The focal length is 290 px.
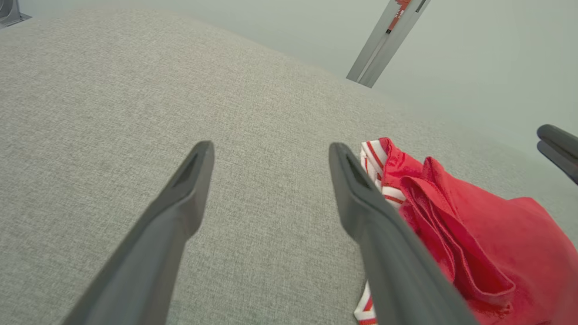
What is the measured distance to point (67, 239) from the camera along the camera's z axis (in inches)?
6.26

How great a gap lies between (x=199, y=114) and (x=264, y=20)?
53.9 cm

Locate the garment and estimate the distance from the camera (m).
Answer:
(503, 250), 0.234 m

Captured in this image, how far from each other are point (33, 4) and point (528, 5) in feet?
4.13

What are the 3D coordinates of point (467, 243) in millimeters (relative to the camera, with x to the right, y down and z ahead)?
(123, 55, 213)

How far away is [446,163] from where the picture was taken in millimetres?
370

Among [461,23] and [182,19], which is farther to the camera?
[461,23]

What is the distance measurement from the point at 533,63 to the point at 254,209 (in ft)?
2.78

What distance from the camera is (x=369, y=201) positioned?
82 mm

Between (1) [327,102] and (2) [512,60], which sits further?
(2) [512,60]

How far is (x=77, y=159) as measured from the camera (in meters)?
0.19

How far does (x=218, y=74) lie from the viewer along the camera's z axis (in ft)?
1.04

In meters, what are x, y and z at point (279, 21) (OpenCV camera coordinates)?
(-0.023, -0.357, 0.696)

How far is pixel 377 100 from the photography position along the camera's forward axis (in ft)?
1.46

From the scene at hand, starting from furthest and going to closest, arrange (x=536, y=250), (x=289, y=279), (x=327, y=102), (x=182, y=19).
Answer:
(x=182, y=19)
(x=327, y=102)
(x=536, y=250)
(x=289, y=279)

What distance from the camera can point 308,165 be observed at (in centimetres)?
26.9

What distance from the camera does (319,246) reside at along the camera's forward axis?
0.22m

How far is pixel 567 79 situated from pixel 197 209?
1.00 metres
